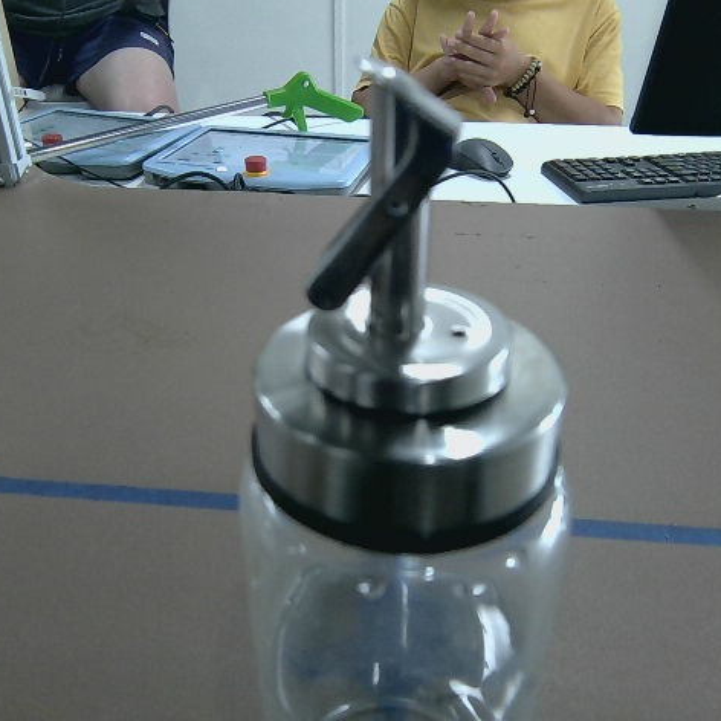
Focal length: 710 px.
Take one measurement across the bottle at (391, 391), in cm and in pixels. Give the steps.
Actual span ≈ 4.8 cm
Edges: (255, 391), (565, 391)
Span in pixels = 565 - 255 = 310 px
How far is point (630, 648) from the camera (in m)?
0.258
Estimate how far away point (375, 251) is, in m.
0.101
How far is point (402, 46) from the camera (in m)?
1.428
